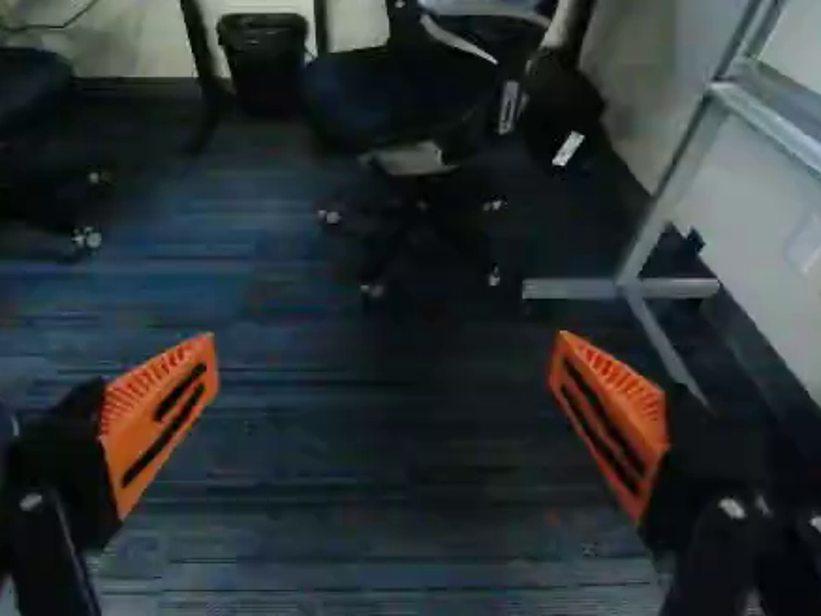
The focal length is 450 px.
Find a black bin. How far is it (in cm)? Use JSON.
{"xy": [263, 46], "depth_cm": 192.6}
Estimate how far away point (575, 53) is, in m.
2.03
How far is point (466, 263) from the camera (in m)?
1.42
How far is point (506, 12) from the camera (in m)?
0.76
